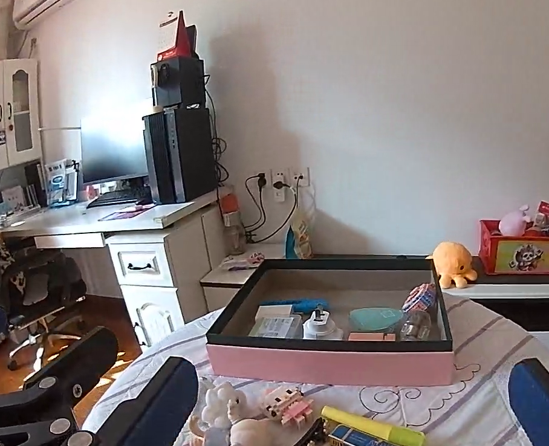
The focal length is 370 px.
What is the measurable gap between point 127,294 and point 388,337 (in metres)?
1.271

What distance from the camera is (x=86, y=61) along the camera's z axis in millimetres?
1886

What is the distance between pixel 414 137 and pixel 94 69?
1.797 meters

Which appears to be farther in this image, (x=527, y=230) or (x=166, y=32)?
(x=166, y=32)

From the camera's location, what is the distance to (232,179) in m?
1.721

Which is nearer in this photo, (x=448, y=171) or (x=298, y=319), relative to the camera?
(x=298, y=319)

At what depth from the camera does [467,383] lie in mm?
338

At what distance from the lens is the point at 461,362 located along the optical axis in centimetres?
37.5

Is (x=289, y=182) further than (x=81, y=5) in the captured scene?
No

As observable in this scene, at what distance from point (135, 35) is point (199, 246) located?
1.224 metres

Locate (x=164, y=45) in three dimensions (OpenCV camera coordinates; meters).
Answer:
(-0.490, -0.741, 1.400)

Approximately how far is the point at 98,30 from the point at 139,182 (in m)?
1.002

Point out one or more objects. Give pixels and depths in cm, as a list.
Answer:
- pink box (328, 367): 38.1 cm

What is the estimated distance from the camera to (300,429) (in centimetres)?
32.4

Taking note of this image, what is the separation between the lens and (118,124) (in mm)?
1691

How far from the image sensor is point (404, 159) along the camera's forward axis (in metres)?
1.444

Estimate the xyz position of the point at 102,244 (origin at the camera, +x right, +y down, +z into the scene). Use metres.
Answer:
(-0.691, 0.070, 1.372)

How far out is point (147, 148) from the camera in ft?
4.669
